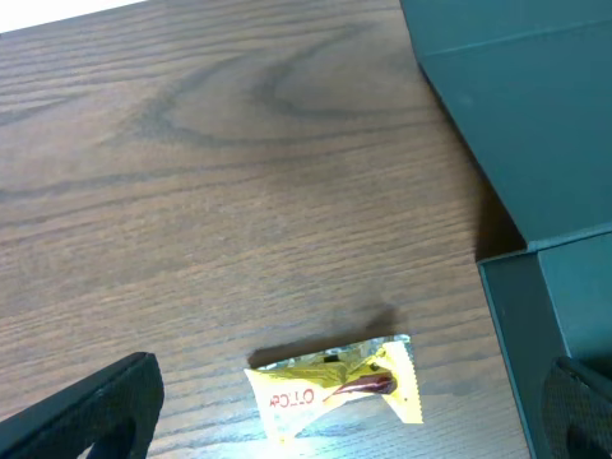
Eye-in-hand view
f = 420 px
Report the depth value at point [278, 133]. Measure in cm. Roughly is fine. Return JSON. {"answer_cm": 32}
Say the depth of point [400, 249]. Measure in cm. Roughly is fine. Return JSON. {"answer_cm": 30}
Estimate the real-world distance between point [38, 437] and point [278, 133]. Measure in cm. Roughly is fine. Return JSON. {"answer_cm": 27}
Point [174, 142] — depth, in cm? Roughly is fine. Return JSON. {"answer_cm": 32}
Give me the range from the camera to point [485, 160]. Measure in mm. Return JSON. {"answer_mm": 248}
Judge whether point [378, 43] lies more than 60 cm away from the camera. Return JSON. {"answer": false}
